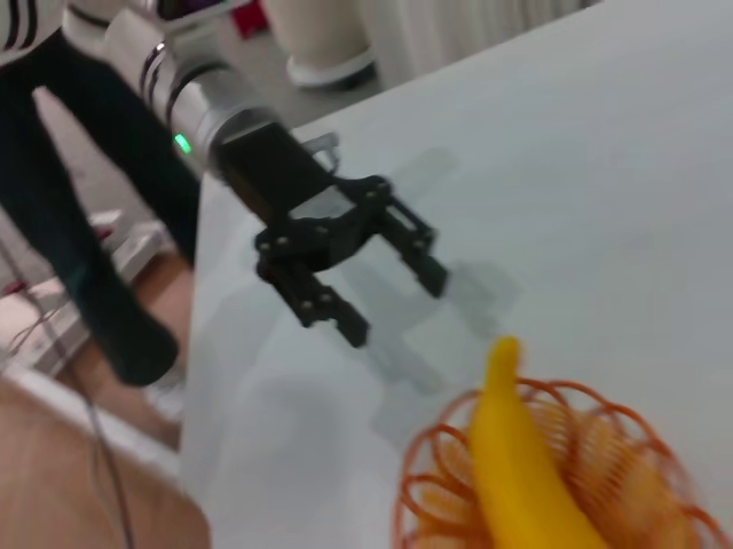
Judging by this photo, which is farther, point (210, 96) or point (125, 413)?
point (125, 413)

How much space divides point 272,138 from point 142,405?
143.4 cm

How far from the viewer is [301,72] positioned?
2.591m

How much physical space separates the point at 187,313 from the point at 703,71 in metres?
1.651

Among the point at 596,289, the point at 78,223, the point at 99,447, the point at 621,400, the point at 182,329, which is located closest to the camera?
the point at 621,400

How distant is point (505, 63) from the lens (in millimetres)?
685

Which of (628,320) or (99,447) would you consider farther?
(99,447)

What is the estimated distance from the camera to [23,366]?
1.839 meters

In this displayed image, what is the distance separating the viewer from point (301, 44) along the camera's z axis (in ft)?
8.222

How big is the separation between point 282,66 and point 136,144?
172.4 centimetres

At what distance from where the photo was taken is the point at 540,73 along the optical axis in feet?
2.126

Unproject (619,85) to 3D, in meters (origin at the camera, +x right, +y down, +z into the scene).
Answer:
(0.206, -0.161, 0.589)

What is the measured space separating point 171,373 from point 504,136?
1283 mm

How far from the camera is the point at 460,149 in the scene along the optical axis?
1.981ft

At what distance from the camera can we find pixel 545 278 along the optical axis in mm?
457

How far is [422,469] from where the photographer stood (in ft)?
1.204

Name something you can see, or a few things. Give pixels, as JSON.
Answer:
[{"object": "banana", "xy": [521, 469]}]

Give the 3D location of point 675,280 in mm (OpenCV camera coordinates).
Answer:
(180, 3, 419)
